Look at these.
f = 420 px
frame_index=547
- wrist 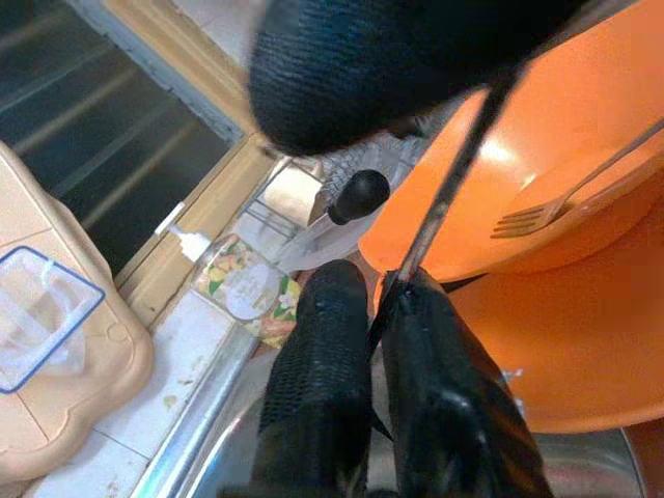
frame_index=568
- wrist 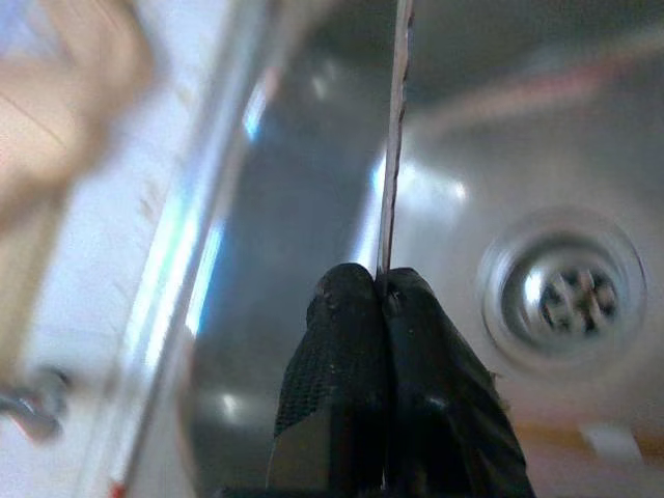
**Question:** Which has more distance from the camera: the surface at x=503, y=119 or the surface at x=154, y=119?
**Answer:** surface at x=154, y=119

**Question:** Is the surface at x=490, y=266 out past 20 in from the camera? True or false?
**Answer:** False.

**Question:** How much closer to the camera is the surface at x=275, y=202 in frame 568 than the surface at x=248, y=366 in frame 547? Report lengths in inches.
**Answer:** 4.9

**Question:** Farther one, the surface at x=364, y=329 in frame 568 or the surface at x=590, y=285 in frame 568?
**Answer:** surface at x=590, y=285 in frame 568

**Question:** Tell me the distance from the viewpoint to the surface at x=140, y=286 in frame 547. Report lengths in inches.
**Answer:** 20.8

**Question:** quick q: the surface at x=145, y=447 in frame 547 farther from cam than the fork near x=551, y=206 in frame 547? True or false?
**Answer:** True.

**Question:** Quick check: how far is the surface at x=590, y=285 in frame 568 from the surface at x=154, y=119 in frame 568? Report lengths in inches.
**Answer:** 15.0

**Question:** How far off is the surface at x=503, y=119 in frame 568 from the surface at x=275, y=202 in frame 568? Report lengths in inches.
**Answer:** 7.7

